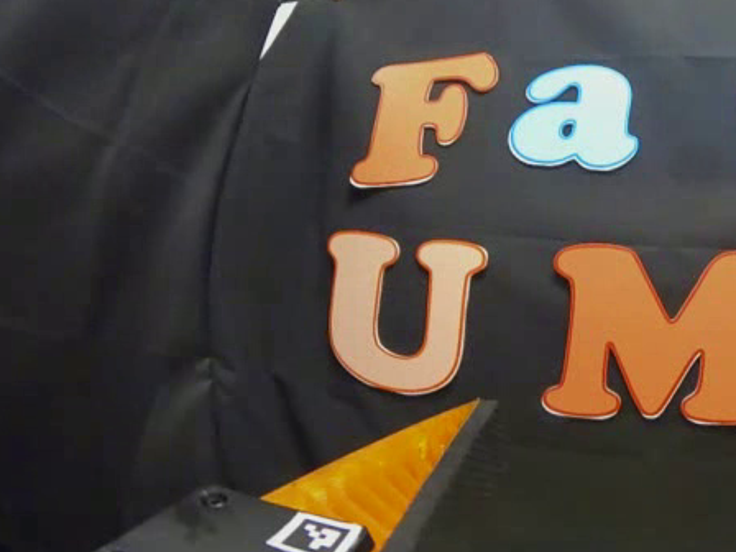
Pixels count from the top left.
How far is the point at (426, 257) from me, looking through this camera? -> Roughly 0.861 meters
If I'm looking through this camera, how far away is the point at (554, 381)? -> Roughly 0.748 meters
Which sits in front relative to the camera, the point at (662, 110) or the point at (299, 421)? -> The point at (662, 110)
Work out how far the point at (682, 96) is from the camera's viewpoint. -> Roughly 0.673 meters
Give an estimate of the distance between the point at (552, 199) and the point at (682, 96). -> Roughly 0.292 meters
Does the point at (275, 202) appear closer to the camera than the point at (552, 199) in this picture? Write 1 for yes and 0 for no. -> 0
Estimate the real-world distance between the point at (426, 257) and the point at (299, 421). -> Roughly 0.460 meters
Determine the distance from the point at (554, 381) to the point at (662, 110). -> Roughly 0.521 meters
